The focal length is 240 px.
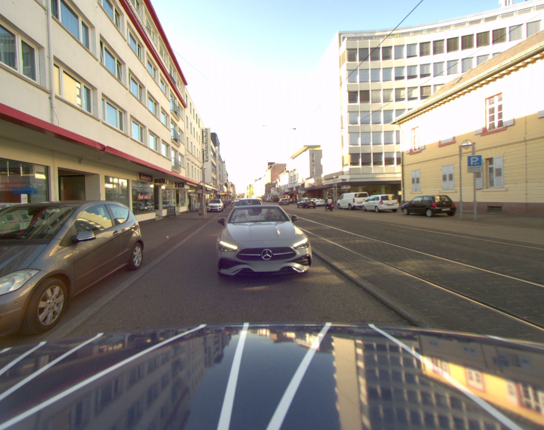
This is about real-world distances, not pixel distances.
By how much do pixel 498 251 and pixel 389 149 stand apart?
35.1m

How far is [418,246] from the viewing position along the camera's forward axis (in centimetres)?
786

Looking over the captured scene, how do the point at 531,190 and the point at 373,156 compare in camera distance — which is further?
the point at 373,156

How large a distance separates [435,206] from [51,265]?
1947 centimetres

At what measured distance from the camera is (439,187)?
21785mm

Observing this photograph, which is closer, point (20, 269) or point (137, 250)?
point (20, 269)

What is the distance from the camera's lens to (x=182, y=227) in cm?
1430

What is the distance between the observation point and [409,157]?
2505 cm

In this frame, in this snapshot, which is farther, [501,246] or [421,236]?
[421,236]

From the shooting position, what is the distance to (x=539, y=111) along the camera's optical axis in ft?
48.1

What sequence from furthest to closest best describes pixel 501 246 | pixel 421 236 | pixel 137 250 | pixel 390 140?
pixel 390 140 → pixel 421 236 → pixel 501 246 → pixel 137 250

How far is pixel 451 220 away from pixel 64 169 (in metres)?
20.1

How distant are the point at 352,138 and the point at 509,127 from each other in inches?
908

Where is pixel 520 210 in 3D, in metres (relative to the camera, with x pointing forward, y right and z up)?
(16.11, 14.56, 0.35)

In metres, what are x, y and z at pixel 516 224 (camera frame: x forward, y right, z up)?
(13.26, 11.74, -0.42)

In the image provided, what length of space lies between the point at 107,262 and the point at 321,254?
5.13m

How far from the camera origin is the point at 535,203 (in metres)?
15.4

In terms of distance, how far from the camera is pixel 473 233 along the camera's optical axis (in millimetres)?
11008

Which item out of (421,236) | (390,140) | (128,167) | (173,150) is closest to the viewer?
(421,236)

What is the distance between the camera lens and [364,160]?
141ft

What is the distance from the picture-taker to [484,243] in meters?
8.43

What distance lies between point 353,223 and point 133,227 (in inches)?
459

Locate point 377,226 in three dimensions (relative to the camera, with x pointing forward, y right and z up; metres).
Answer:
(12.93, 5.21, -0.55)
